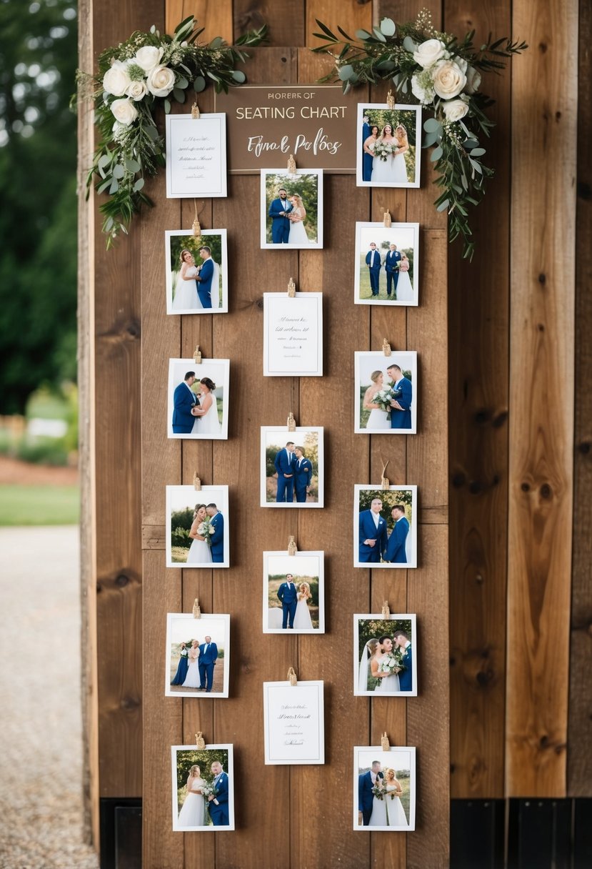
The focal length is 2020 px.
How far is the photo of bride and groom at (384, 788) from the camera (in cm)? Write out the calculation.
Edge pixels: (381, 747), (381, 831)
Actual size: about 14.8 cm
Size in pixels = 831 - 747 = 84 px
Depth = focal length * actual size / size in pixels = 2020 * 14.8 / 84 = 355.9 cm
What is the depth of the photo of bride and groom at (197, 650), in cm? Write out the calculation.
Edge pixels: (200, 613), (200, 697)
Actual size: about 14.8 cm
Size in pixels = 697 - 613 = 84 px
Depth = focal length * actual size / size in pixels = 2020 * 14.8 / 84 = 355.9 cm
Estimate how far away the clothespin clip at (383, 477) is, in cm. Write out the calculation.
Edge pixels: (387, 460), (387, 489)
Actual size: about 5.2 cm
Size in pixels = 489 - 460 = 29 px
Depth = focal length * actual size / size in pixels = 2020 * 5.2 / 29 = 362.2 cm
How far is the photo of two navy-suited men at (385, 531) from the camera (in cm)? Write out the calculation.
Edge pixels: (391, 485), (391, 567)
Actual size: about 14.5 cm
Size in pixels = 567 - 485 = 82 px
Depth = focal length * actual size / size in pixels = 2020 * 14.5 / 82 = 357.2 cm
